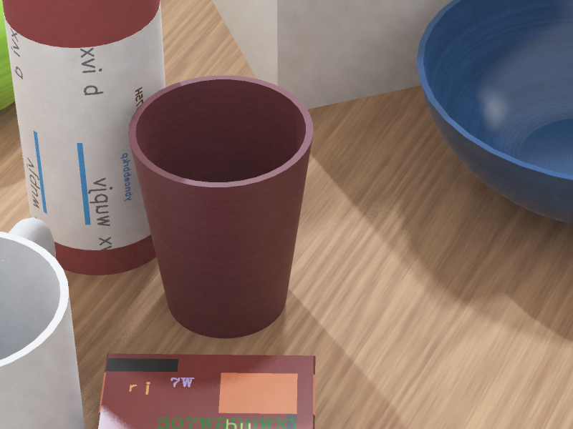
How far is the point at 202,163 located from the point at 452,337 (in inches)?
5.13

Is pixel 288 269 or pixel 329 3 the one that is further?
pixel 329 3

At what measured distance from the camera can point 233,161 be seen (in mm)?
728

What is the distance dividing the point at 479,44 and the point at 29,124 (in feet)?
0.780

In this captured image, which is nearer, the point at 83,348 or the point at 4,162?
the point at 83,348

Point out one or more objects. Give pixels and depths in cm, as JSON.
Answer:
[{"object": "cup", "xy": [223, 224], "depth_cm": 66.8}]

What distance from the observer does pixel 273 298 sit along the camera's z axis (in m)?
0.715

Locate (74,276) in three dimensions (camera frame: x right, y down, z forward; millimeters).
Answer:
(-94, 27, 751)

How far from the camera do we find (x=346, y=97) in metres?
0.849

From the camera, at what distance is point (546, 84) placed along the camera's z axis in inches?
33.07

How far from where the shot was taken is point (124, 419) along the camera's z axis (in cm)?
64.9

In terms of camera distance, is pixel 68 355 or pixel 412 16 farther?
pixel 412 16

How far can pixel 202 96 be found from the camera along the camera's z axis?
27.95 inches

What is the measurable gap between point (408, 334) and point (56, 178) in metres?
0.164

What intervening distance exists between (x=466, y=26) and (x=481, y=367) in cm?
19.2

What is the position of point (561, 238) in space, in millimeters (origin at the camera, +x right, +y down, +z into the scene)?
(125, 11, 769)

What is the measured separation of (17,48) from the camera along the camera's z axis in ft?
2.254

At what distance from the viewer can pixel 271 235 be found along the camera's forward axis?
683 millimetres
